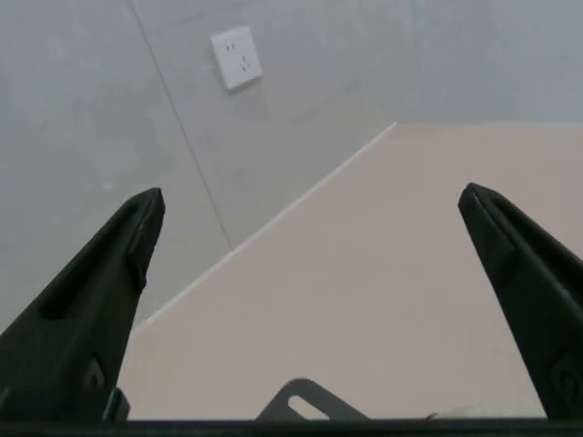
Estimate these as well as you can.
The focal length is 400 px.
Estimate the distance that separates the spot at pixel column 216, row 124 and the spot at pixel column 72, row 54. I need it in inches. A rough figure will do.
Answer: 10
Find the distance between the spot at pixel column 216, row 124 and the camera. I need it in inches. A rough figure will do.
Answer: 29
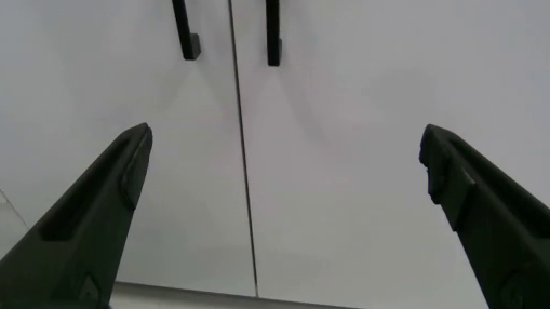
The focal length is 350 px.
Estimate the distance that separates the spot at pixel column 437, row 224 and the spot at pixel column 235, row 273. I need it in inches. A rough figure will do.
Answer: 13
Find the distance between the spot at pixel column 330, row 18 and the camera. I need it in inches. A rough figure will do.
Answer: 12
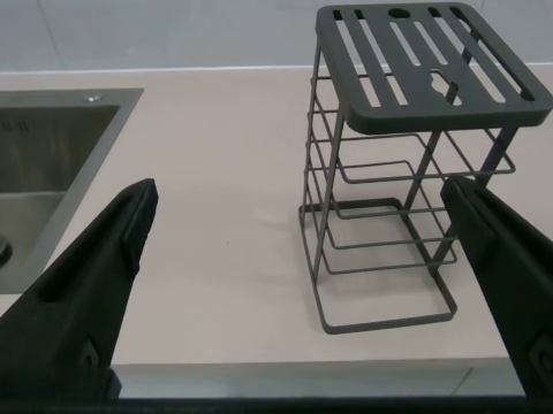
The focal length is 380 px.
Estimate the distance that separates the spot at pixel column 230, row 262 and the spot at pixel column 418, row 128. I need it in inches. A rough figure will do.
Answer: 9
Find the distance between the spot at pixel column 230, row 262 and the camera. I need it in inches. A rough figure will do.
Answer: 15
